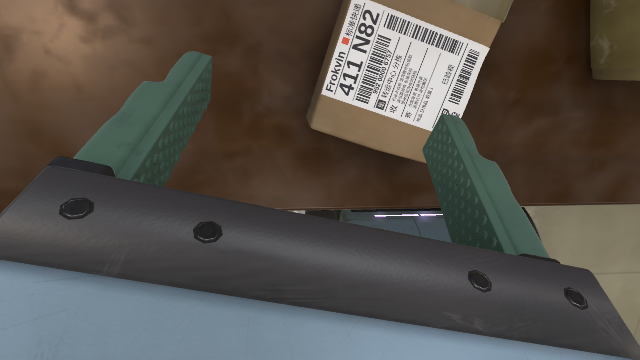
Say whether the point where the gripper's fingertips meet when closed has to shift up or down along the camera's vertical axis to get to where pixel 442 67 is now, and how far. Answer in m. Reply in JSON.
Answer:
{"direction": "up", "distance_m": 0.032}

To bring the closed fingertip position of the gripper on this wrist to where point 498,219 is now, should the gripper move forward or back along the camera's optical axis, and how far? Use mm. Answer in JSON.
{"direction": "back", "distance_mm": 45}

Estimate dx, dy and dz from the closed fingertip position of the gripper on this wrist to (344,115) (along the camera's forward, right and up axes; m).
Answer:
(0.054, 0.011, 0.006)

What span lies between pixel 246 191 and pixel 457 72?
15.9cm

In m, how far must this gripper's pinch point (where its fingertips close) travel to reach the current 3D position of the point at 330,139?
0.10

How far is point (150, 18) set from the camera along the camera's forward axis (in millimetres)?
220

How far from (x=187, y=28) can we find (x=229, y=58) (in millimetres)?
30

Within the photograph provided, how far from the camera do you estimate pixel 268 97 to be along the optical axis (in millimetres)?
240

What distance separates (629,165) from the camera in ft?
0.91

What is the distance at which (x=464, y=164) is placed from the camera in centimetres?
12.3

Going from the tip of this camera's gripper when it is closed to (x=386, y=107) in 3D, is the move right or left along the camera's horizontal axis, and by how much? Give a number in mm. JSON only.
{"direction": "right", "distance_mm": 35}

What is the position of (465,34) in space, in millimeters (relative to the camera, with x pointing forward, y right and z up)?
(195, 80, 80)

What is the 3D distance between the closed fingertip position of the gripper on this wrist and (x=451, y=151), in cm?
5.3

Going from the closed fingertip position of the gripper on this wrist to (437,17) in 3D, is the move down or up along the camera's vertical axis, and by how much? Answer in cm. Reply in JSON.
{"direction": "up", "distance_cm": 5.7}

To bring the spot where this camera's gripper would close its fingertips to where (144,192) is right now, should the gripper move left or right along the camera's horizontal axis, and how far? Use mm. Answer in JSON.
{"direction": "left", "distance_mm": 34}

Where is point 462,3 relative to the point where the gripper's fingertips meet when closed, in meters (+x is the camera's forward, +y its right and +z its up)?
(0.040, 0.073, 0.063)

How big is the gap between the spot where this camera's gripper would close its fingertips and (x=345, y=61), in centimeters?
5.6

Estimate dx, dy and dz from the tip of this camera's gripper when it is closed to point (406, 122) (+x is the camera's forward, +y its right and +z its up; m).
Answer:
(0.057, 0.048, 0.002)

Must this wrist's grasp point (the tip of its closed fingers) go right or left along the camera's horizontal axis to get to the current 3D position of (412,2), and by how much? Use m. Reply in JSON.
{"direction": "right", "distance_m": 0.046}

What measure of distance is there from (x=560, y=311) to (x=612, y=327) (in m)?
0.01
